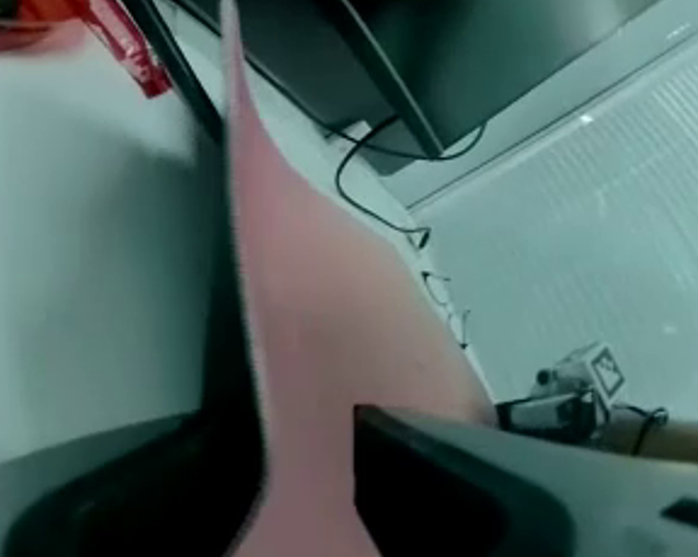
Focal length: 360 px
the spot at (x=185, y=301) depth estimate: 0.151 meters.
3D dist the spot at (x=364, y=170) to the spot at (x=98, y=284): 0.530 meters.
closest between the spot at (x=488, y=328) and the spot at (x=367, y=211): The spot at (x=367, y=211).
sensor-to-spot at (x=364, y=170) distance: 0.598 meters.
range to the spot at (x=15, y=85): 0.098 meters.
